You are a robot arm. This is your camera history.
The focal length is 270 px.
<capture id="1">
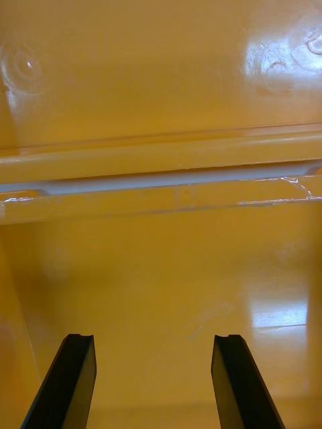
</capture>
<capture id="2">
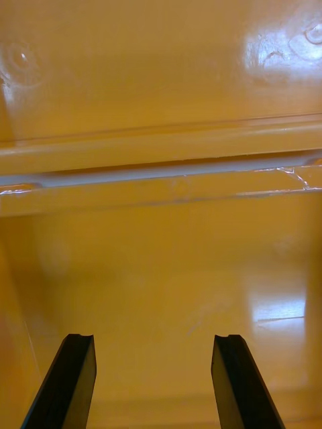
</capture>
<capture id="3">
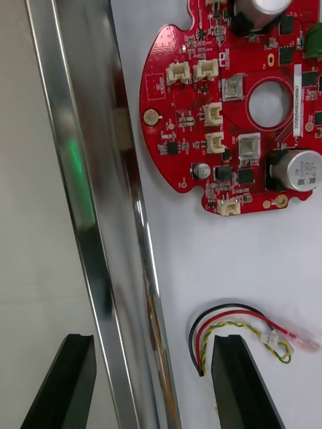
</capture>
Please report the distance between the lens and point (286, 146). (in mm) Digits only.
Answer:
113
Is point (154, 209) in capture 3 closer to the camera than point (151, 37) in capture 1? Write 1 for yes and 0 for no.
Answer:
1
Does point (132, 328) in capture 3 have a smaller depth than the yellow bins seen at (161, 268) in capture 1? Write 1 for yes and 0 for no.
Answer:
1
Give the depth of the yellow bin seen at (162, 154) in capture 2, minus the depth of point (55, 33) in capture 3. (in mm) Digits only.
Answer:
57
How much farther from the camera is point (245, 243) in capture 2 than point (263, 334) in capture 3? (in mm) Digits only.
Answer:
84
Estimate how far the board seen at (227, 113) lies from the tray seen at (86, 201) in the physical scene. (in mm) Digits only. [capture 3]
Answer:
67
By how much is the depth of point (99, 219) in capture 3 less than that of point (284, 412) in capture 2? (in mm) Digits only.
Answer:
183
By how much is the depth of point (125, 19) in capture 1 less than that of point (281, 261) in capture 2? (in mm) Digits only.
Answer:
54
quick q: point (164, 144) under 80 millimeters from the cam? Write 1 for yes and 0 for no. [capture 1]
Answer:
0
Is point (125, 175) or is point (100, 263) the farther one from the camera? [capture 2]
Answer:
point (100, 263)
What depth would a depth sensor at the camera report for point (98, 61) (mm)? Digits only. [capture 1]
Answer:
187
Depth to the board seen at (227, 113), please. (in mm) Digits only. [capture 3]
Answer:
108
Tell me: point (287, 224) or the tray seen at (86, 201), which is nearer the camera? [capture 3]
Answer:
tray seen at (86, 201)
